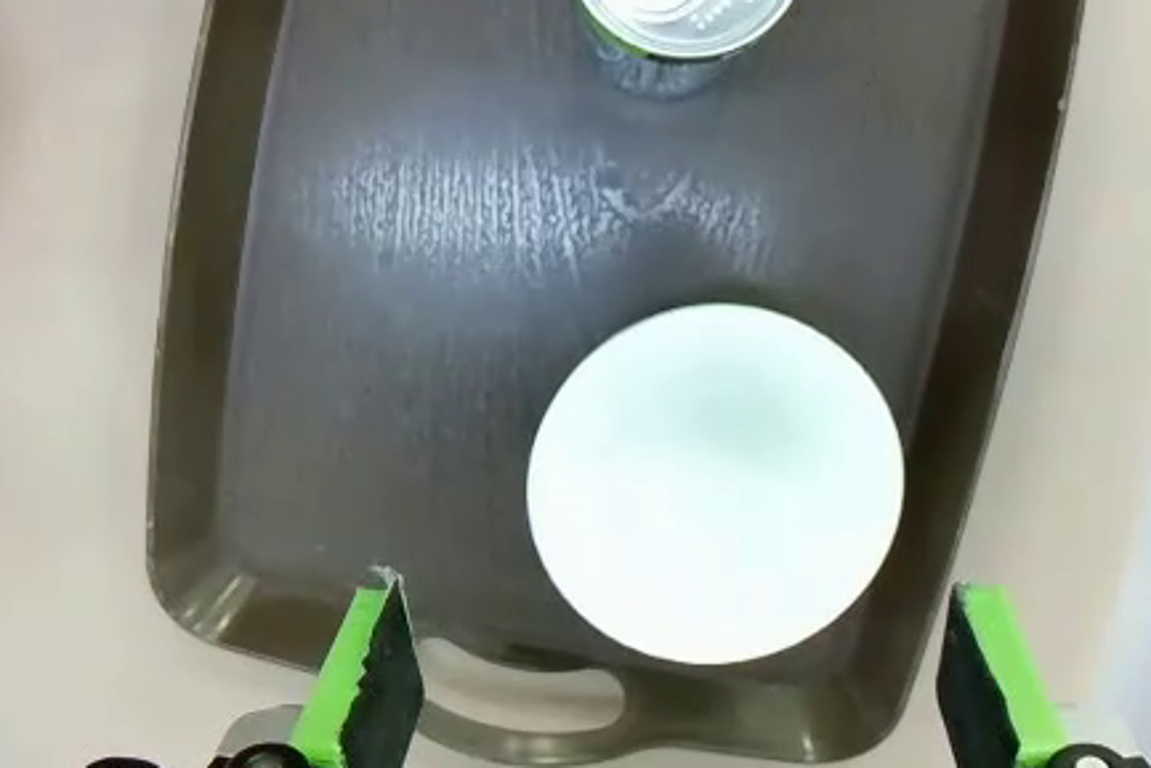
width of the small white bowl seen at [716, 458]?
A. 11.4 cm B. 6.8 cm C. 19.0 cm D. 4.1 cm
A. 11.4 cm
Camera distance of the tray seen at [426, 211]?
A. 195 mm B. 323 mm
B. 323 mm
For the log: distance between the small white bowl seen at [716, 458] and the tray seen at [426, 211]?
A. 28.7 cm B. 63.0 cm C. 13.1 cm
C. 13.1 cm
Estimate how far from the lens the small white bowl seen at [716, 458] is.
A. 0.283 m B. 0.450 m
A. 0.283 m
